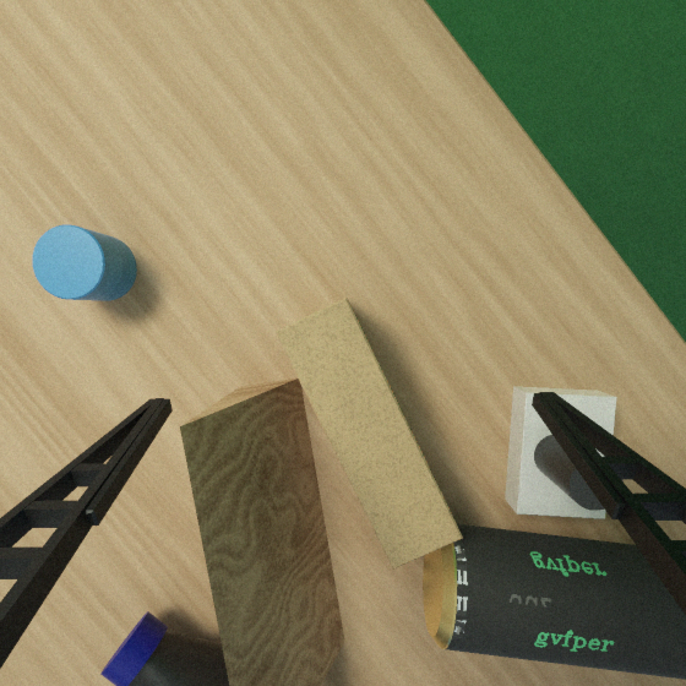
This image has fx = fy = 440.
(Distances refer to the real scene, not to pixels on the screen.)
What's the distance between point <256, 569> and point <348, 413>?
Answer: 7.5 centimetres
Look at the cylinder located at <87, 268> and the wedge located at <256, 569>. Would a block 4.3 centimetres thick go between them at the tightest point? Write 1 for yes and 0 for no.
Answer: 1
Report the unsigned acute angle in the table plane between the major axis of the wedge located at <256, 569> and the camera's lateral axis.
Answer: 81°
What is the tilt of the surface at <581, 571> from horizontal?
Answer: 55°
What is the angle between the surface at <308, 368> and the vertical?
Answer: 90°
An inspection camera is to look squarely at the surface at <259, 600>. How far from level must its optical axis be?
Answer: 23°
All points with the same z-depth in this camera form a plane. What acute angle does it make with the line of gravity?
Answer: 85°
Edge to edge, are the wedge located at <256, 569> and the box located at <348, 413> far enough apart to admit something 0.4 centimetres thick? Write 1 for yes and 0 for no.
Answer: 1
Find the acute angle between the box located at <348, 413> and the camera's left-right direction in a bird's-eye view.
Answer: 64°
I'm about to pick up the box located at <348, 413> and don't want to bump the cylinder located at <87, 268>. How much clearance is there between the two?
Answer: 8.5 centimetres
